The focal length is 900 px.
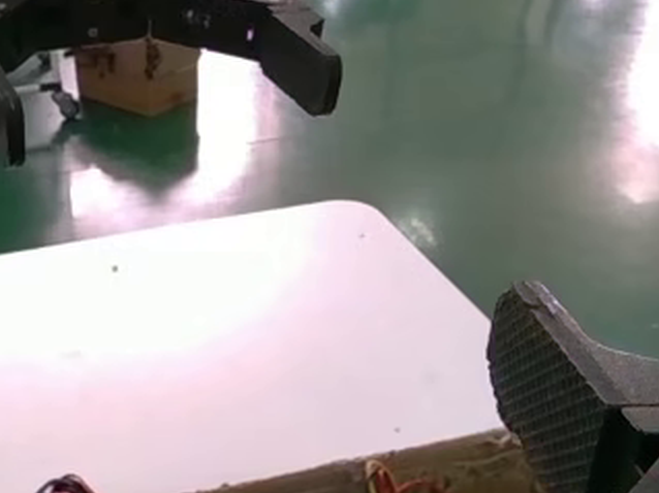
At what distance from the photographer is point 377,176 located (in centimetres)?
231.4

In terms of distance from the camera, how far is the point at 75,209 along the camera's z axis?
6.940 feet

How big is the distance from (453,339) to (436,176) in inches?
57.89

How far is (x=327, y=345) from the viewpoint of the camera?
864mm

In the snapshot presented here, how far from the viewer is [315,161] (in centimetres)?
237.5

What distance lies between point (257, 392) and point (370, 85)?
210.5 centimetres

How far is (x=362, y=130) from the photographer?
2542mm

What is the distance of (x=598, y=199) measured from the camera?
2265mm

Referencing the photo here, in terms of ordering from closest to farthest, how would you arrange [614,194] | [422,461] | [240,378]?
[422,461] < [240,378] < [614,194]

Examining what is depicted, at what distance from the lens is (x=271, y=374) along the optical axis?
0.823 metres

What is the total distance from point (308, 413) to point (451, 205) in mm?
1476

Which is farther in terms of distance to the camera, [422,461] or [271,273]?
[271,273]

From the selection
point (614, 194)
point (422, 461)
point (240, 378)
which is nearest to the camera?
point (422, 461)

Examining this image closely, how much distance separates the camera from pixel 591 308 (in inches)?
74.87

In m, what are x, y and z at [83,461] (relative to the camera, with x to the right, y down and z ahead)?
(-0.200, 0.176, 0.711)

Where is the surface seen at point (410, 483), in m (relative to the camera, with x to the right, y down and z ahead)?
(0.034, 0.107, 0.421)

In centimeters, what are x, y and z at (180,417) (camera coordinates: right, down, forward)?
(-12.8, 14.7, 76.2)

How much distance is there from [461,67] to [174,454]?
2.396 metres

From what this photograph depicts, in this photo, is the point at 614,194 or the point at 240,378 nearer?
the point at 240,378

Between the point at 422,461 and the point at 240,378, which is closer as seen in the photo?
the point at 422,461

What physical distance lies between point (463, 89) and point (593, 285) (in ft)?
3.291

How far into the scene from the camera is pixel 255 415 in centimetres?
77.3

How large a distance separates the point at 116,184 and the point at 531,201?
99.5cm
